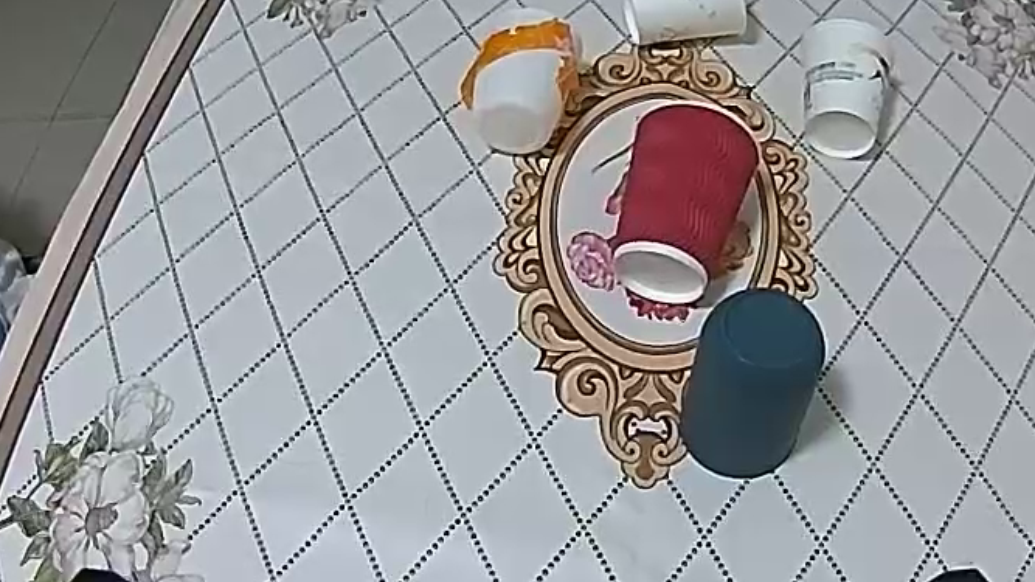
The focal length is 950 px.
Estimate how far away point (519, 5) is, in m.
0.816
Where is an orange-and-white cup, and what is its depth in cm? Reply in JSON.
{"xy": [523, 86], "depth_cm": 66.5}
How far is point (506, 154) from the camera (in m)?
0.707
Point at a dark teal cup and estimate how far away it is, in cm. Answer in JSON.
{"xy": [751, 384], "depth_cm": 47.8}
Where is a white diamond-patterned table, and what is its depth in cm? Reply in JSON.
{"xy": [363, 427], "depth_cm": 57.9}
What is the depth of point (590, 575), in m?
0.517
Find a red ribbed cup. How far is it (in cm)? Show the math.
Location: (678, 205)
Edges: (656, 315), (706, 105)
Span in the image = sqrt((706 - 656)**2 + (315 - 105)**2) = 216 px
True span ~ 14.3 cm
Distance = focal length * true span / span in the image = 950 * 14.3 / 216 = 62.9 cm
